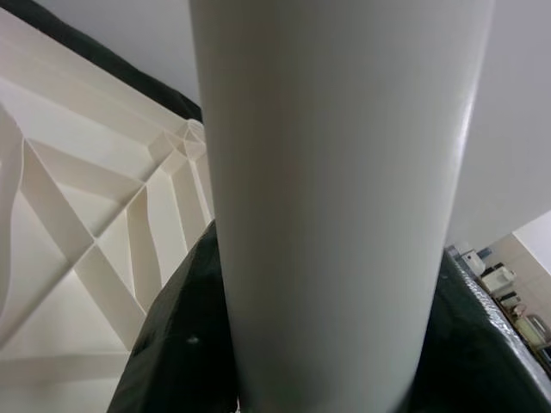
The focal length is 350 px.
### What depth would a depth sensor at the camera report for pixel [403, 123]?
About 0.049 m from the camera.

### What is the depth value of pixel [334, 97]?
Roughly 0.047 m from the viewpoint.

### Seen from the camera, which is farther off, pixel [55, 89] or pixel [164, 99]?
Pixel [164, 99] is farther.

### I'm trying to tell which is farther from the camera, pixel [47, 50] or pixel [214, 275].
That would be pixel [47, 50].

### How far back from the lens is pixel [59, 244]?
Roughly 0.231 m from the viewpoint.

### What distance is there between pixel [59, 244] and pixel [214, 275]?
Close to 0.216 m.

